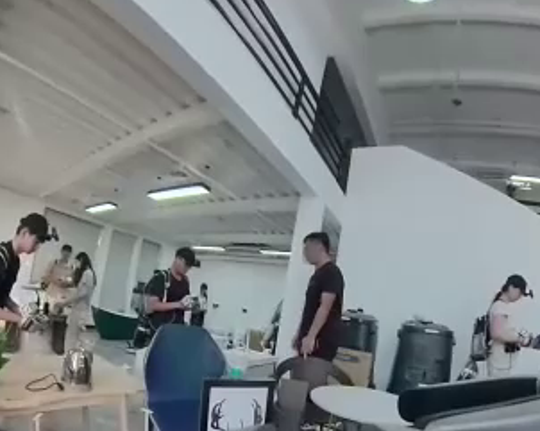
### Compute the depth of pixel (460, 228) in camera coordinates. Give it in feet. Format: JSON
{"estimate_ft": 9.0}

### Any idea how far pixel (342, 235) is from pixel (388, 401) (feet)? Format: JSON
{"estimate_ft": 8.8}

### Has pixel (412, 133) got more than 10 feet of space between it and the camera? Format: JSON
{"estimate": true}

### What's the distance from my viewpoint to pixel (251, 321) (feet)? Format: JSON
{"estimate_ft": 18.5}

### Estimate the distance from the camera to pixel (117, 274). Give it in feet. Format: JSON
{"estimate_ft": 17.9}

### Let me check the distance from pixel (251, 321) to pixel (412, 133). Give it in feet. Format: JSON
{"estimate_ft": 18.0}

